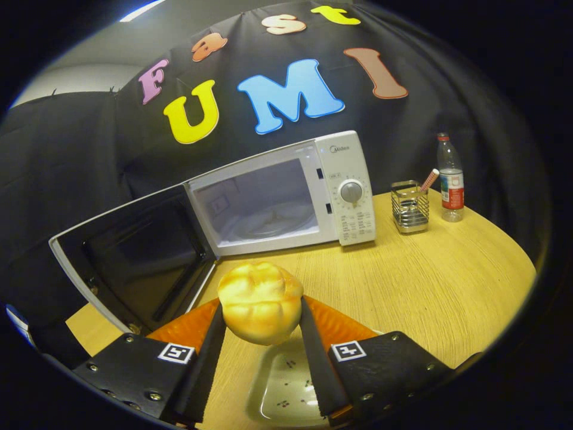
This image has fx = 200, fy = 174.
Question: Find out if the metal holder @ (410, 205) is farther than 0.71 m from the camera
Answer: No.

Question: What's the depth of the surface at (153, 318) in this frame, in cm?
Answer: 18.4 cm.

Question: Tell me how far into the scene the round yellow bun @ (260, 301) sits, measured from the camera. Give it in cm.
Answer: 11.5 cm.

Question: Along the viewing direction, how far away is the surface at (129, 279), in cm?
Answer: 17.7 cm.

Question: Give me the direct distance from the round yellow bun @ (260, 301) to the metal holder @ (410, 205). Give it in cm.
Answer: 42.5 cm.

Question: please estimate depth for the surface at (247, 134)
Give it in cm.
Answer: 65.9 cm.

